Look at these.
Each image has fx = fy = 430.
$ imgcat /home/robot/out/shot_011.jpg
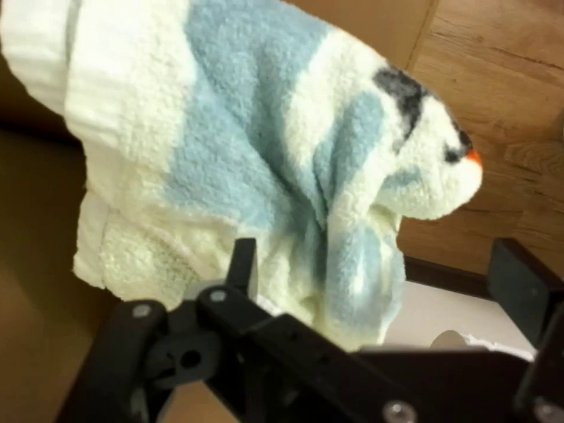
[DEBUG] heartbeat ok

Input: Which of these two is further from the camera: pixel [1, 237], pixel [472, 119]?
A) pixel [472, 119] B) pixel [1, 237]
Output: A
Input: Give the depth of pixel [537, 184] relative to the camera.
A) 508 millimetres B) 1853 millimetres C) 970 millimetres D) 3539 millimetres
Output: C
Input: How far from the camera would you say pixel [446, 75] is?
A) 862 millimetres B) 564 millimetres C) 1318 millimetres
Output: A
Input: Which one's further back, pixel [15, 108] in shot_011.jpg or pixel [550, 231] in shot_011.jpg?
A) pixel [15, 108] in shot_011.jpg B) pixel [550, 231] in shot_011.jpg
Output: B
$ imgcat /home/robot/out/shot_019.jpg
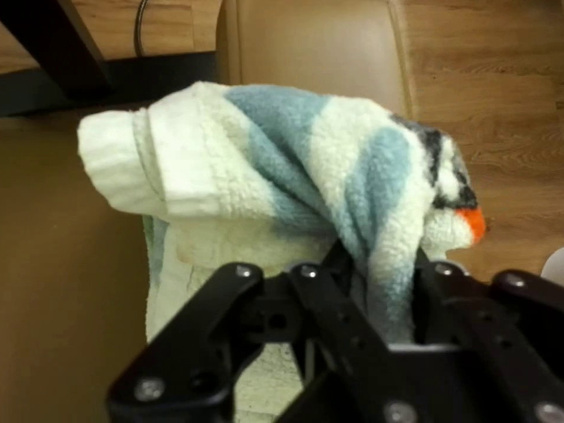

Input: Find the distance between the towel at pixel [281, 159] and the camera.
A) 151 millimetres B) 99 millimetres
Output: A
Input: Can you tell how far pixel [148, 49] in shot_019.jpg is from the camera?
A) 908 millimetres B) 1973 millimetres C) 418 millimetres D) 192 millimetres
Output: A
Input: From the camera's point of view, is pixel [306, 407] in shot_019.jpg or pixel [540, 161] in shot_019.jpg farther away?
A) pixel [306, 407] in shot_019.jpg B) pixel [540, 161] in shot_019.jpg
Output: B
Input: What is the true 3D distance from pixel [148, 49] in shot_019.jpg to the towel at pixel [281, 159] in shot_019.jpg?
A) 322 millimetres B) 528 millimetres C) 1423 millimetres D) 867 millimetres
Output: D
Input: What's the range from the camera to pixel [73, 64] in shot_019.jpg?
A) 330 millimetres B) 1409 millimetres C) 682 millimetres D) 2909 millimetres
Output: C
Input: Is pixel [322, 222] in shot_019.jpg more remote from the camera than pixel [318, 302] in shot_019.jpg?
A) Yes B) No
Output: A
